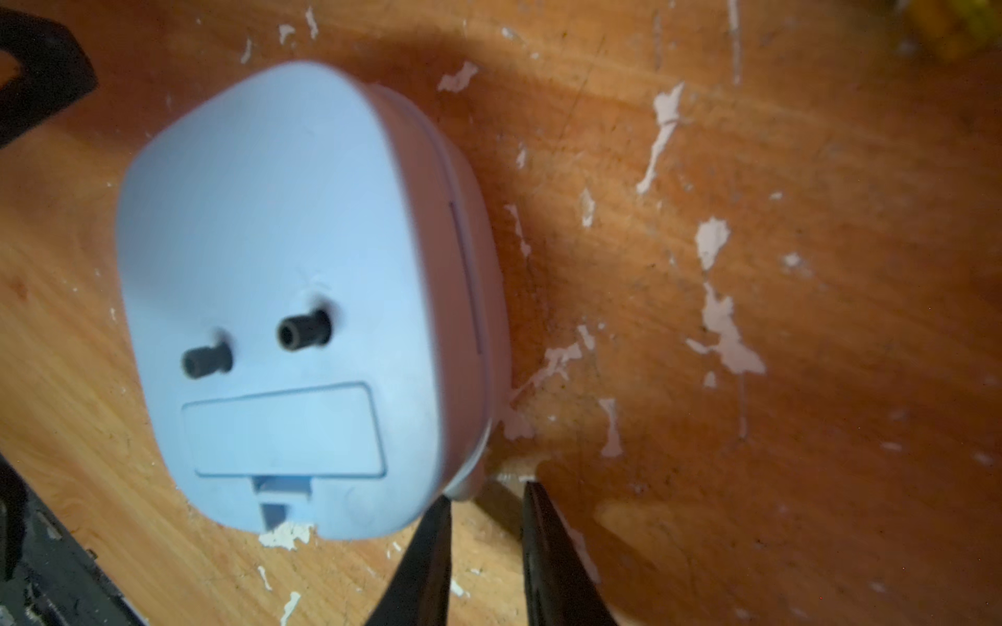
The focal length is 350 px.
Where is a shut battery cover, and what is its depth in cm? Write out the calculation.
Pixel: (285, 428)
Edges: (277, 394), (286, 475)
Size in the image = sqrt((286 - 277)**2 + (475 - 394)**2) = 81 px
True size ~ 1.8 cm
Distance from the camera = focal length * true size / size in the image = 350 * 1.8 / 81 = 7.8 cm
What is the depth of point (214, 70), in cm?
12.3
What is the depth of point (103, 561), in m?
0.189
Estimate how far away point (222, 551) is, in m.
0.150
